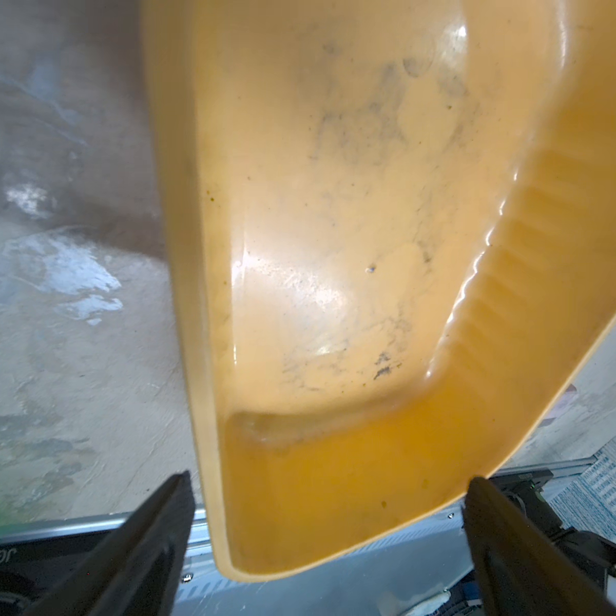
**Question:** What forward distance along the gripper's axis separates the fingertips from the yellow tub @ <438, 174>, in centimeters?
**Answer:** about 8.8 cm

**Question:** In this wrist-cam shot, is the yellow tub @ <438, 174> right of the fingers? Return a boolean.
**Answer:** true

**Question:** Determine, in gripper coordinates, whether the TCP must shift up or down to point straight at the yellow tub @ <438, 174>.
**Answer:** up

